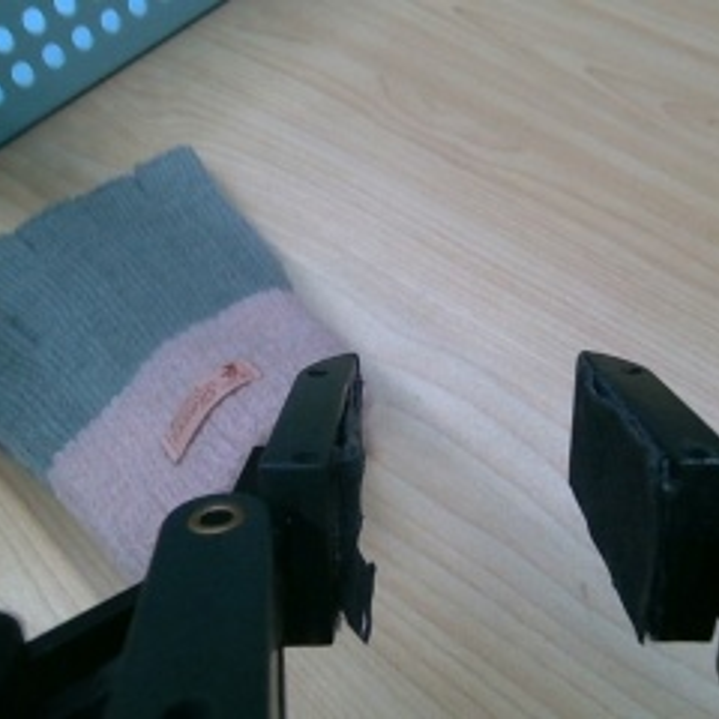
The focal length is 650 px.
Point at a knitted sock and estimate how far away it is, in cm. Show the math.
Pixel: (124, 366)
Endpoints: (14, 456), (247, 223)
Apparent span = √((247 − 14)² + (456 − 223)²) = 330 px
Physical span ≈ 10.6 cm
Distance from the camera = focal length × physical span ÷ apparent span = 650 × 10.6 ÷ 330 = 20.9 cm
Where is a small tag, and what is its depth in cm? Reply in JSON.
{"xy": [238, 372], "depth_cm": 17.2}
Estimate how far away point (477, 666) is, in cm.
17.2
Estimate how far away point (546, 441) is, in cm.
20.3
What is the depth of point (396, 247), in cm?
24.4
